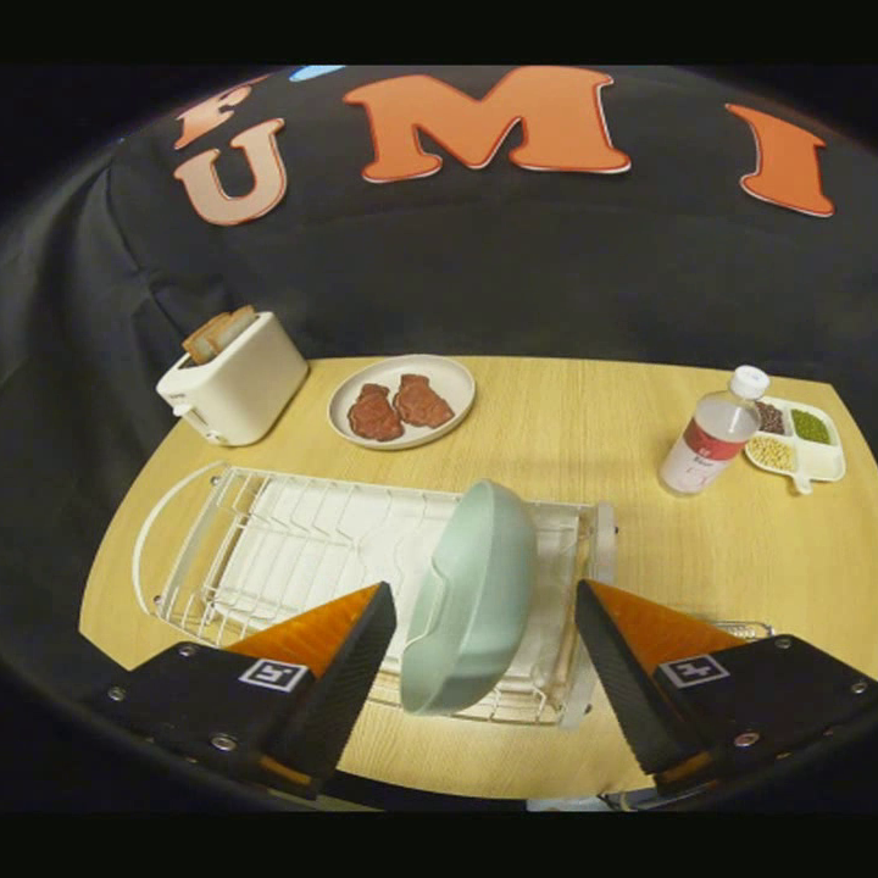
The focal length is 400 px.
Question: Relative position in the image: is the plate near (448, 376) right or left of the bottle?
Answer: Left

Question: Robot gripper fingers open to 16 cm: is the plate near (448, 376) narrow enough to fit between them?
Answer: No

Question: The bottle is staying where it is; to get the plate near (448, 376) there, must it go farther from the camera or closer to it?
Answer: Closer

